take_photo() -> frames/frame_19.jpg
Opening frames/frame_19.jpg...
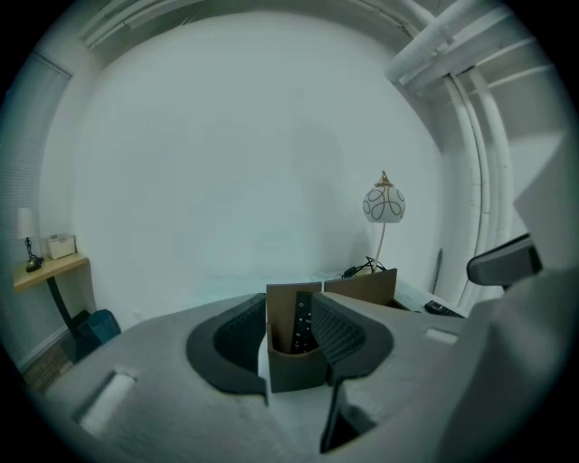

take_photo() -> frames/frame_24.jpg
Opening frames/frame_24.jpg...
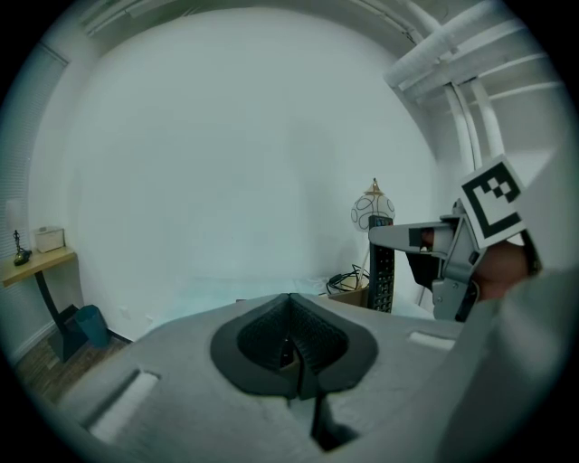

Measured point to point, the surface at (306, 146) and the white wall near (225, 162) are 32.8 cm apart.
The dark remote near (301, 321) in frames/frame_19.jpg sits 16.7 cm from the camera.
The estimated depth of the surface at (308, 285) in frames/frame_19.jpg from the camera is 18.4 cm.
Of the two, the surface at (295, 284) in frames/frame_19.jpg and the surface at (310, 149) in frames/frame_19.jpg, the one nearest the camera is the surface at (295, 284) in frames/frame_19.jpg.
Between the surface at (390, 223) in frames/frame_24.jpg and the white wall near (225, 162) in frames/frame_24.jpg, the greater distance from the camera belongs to the white wall near (225, 162) in frames/frame_24.jpg.
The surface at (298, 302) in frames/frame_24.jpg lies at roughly 9.2 cm from the camera.
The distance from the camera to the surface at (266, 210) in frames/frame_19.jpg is 52.6 cm.
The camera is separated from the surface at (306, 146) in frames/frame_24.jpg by 51.1 cm.
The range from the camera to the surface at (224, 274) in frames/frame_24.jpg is 51.3 cm.
